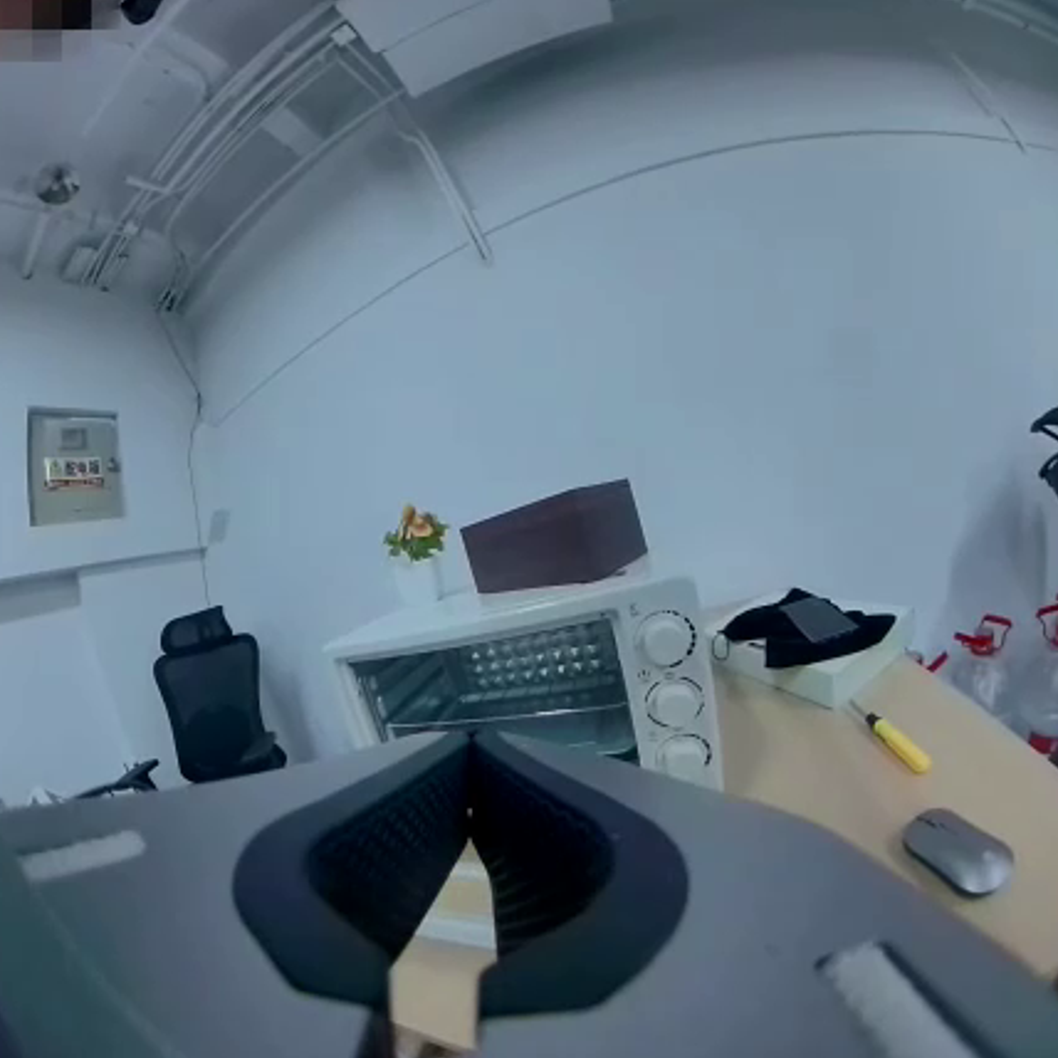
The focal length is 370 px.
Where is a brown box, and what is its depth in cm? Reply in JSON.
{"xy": [572, 537], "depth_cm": 37.9}
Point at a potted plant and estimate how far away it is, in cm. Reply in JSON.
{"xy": [414, 547], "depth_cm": 56.5}
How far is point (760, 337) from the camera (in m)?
0.827
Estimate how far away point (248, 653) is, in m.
1.396
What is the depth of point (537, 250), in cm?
102.5
